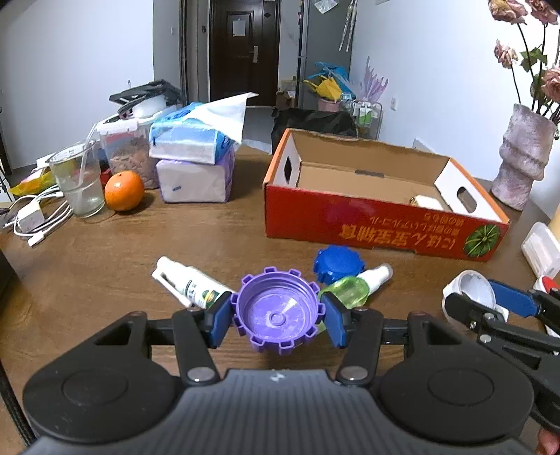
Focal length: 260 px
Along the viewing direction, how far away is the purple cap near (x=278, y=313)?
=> It's roughly 15.0 centimeters from the lens.
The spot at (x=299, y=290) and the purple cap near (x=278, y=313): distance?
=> Around 1.9 centimeters, point to point.
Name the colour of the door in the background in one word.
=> Black
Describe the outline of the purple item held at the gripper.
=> Round with a scalloped edge
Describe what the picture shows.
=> A black gripper holds a purple scalloped item over a wooden table with a large open box, an orange fruit, a glass and other objects, with a door and windows behind.
